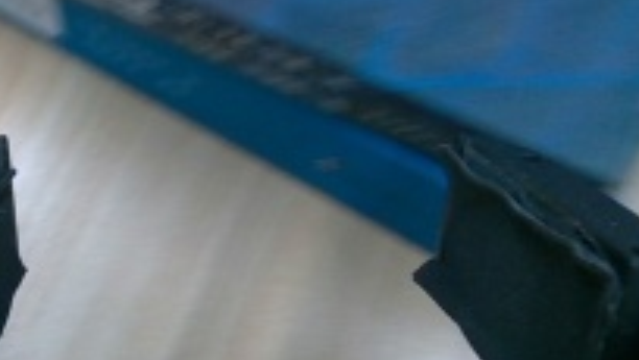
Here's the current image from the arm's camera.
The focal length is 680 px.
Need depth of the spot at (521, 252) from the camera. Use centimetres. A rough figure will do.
9 centimetres
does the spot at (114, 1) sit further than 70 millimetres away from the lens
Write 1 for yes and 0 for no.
1
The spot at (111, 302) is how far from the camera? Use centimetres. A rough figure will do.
14 centimetres
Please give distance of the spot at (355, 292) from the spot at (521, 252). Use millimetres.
63 millimetres
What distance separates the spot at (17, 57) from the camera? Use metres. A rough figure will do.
0.16 metres
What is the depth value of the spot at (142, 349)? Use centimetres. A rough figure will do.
13 centimetres
